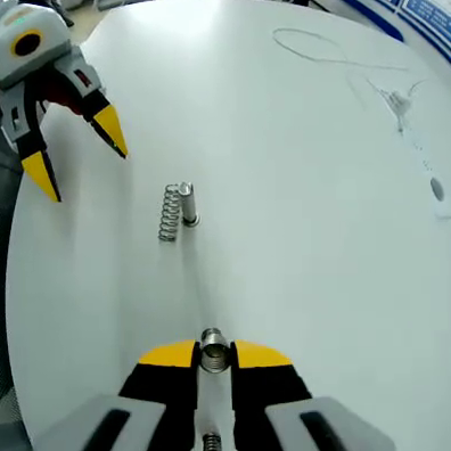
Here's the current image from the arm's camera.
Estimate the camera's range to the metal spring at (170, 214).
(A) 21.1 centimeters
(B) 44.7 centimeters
(A)

